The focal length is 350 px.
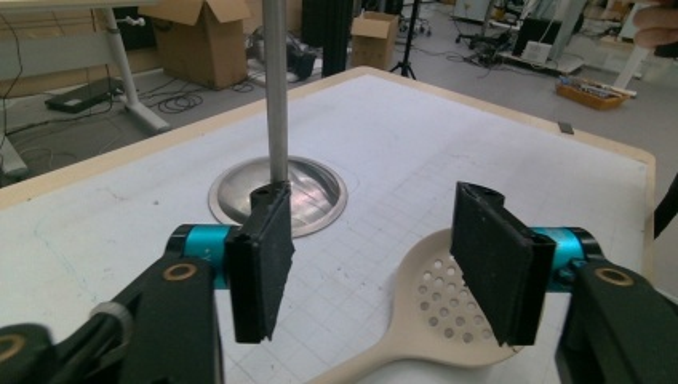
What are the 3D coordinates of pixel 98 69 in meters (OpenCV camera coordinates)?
(-1.490, -0.756, 2.128)

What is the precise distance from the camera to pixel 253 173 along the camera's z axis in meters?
0.399

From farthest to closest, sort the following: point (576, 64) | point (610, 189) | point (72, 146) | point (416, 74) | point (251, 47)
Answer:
1. point (576, 64)
2. point (416, 74)
3. point (251, 47)
4. point (72, 146)
5. point (610, 189)

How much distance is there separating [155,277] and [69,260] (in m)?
0.299

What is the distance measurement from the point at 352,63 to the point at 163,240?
2.720 meters

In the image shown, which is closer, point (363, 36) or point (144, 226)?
point (144, 226)

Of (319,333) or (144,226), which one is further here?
(144,226)

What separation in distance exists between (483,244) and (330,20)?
1669 mm

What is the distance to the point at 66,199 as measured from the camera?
1.145ft

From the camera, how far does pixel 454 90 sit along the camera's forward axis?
2543 mm

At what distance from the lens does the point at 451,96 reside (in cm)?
71.1

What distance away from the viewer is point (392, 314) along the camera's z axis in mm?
266

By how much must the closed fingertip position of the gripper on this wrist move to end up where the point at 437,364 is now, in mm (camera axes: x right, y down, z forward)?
(59, 113, 128)

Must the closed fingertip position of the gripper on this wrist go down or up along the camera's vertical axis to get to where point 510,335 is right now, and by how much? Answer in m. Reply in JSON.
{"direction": "down", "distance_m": 0.023}

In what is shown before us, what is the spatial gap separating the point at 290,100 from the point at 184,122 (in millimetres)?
1466

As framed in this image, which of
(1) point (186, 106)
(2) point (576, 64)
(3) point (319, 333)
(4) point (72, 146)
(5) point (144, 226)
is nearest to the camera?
(3) point (319, 333)

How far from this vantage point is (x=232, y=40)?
2.150 metres

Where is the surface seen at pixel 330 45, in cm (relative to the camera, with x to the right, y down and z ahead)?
(-4.3, -68.3, 161.9)

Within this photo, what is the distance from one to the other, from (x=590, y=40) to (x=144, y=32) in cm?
400.4

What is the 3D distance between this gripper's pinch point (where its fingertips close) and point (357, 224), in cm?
23.8

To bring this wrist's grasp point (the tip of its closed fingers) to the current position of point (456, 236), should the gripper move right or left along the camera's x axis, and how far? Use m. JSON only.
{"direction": "right", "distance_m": 0.026}

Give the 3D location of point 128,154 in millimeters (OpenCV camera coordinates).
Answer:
(-264, -47, 432)

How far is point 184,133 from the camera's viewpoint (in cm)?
48.1

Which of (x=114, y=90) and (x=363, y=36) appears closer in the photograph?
(x=114, y=90)

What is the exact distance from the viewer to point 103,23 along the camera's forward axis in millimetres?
1614

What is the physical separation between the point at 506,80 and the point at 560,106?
51.6 cm

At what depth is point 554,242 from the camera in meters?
0.069
